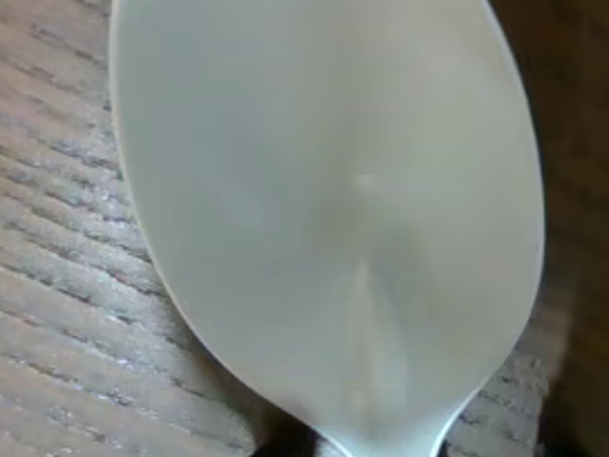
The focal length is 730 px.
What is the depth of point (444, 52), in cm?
6.4
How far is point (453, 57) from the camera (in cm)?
6.4
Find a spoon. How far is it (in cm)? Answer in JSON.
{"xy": [323, 110], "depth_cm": 6.5}
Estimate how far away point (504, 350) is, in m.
0.076
